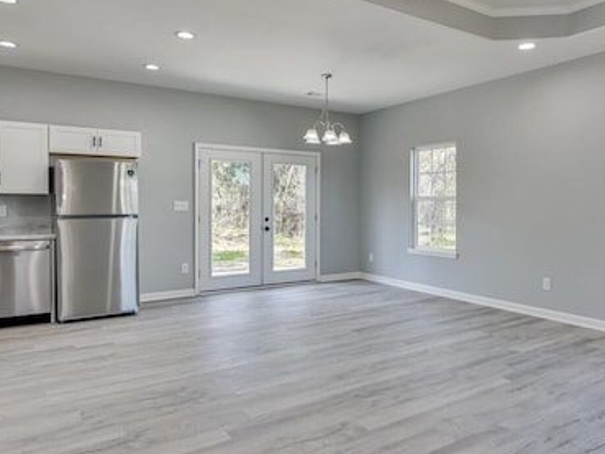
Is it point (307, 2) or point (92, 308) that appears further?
point (92, 308)

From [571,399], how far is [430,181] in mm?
4148

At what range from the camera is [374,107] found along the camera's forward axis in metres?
7.26

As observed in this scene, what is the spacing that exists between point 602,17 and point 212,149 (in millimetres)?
4902

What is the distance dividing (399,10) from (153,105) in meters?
3.86

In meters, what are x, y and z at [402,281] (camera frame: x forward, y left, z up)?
(7.03, -1.52, -0.81)

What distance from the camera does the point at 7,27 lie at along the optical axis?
4513 millimetres

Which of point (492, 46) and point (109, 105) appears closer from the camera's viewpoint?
point (492, 46)

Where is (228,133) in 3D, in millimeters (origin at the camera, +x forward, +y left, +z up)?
(6904, 973, 1302)

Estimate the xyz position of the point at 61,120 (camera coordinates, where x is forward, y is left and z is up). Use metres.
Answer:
(6.01, 2.71, 1.23)

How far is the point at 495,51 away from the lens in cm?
441

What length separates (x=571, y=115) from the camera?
15.1 feet

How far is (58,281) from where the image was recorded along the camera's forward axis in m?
5.45

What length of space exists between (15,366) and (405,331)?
126 inches

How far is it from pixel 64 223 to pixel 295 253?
3.18 m

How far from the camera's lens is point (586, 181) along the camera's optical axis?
4.50 m

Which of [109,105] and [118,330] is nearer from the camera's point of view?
[118,330]

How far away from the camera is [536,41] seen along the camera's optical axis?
13.4 ft

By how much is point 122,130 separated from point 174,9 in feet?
9.03

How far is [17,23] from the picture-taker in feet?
14.5

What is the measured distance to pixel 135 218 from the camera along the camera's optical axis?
5.73 metres

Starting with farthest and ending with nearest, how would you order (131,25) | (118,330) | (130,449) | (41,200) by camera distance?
(41,200)
(118,330)
(131,25)
(130,449)

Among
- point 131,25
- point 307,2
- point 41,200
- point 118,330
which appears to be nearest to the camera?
point 307,2
